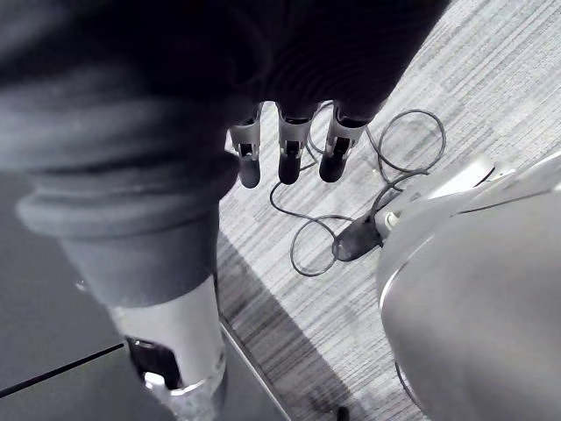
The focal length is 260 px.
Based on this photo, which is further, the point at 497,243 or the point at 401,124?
the point at 401,124

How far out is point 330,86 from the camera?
0.087 metres

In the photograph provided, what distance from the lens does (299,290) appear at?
586mm

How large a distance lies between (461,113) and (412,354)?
54.9 cm

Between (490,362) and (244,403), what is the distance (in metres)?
0.344

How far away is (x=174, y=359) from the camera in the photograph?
0.209 ft

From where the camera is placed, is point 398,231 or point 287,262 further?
point 287,262

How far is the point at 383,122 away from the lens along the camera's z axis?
536mm

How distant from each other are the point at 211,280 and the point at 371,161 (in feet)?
1.772

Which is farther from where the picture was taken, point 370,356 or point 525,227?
point 370,356

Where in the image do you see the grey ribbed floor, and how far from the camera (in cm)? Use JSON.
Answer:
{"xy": [492, 89], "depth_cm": 47.8}

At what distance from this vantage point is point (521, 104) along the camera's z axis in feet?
1.523

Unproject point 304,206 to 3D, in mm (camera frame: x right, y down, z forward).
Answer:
(68, -27, 587)

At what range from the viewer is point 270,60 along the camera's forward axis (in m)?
0.060

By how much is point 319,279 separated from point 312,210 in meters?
0.152

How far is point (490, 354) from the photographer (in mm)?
75

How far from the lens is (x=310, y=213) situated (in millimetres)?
583

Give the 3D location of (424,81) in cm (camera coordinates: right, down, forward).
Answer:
(29.1, -26.5, 51.3)
